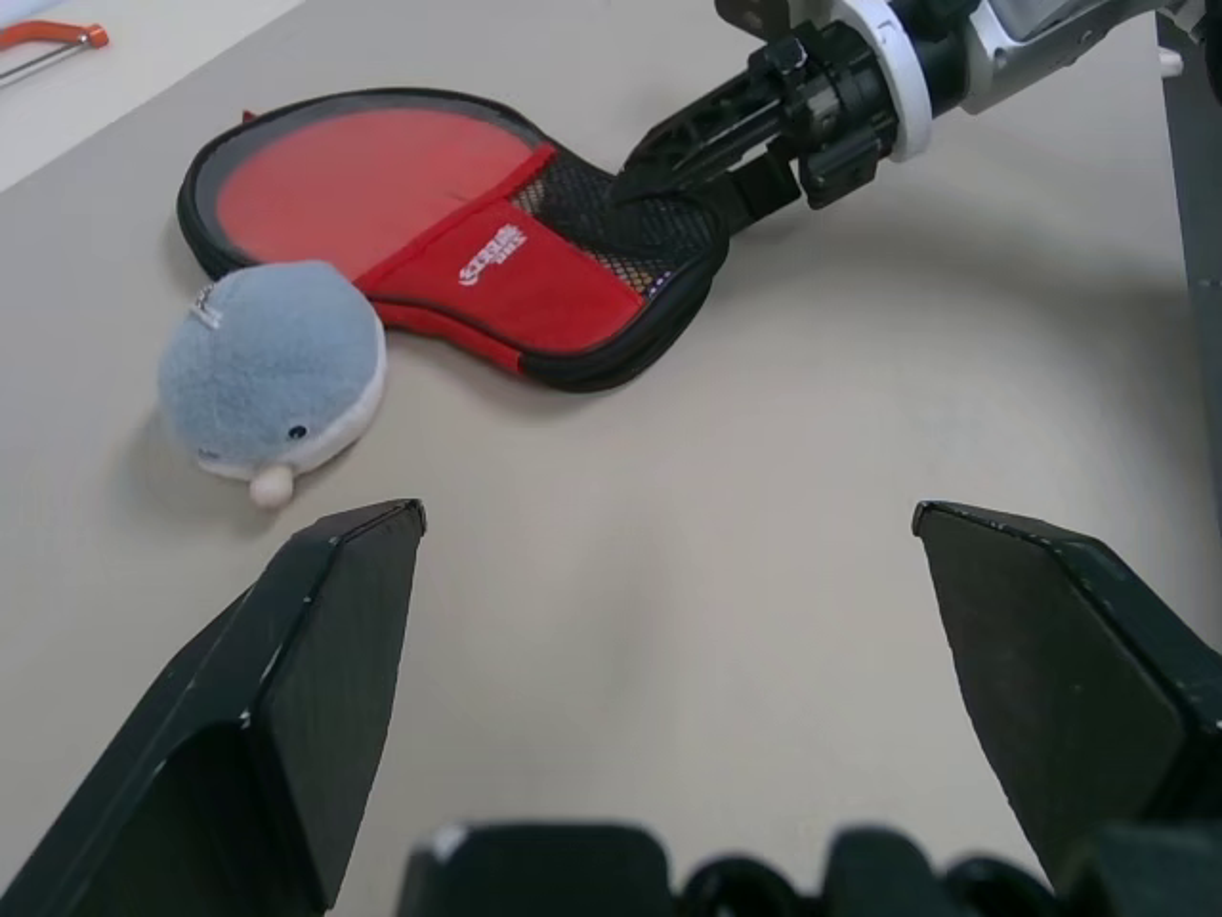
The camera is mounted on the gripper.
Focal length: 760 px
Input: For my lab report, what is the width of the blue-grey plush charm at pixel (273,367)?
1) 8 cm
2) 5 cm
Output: 1
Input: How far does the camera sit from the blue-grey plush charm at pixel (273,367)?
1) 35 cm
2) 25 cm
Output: 2
